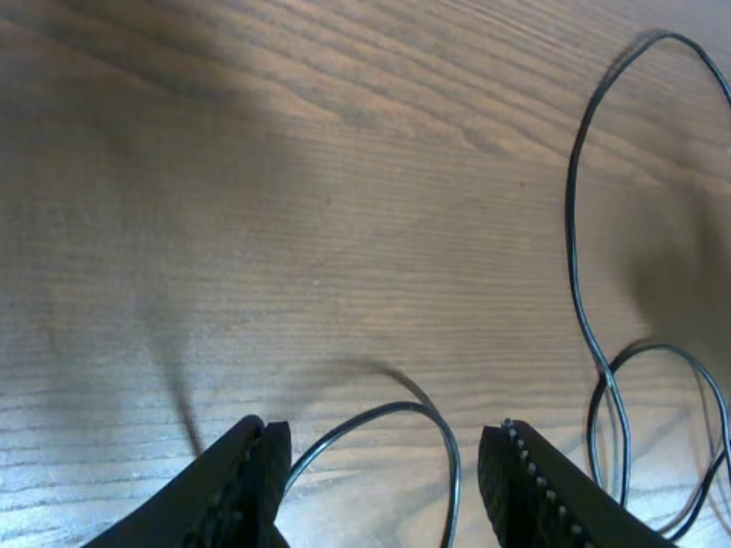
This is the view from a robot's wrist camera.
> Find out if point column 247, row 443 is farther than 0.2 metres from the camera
No.
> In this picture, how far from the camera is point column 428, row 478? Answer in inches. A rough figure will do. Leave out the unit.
11
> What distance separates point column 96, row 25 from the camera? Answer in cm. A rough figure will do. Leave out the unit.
21
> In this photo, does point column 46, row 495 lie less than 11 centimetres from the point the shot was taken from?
No.
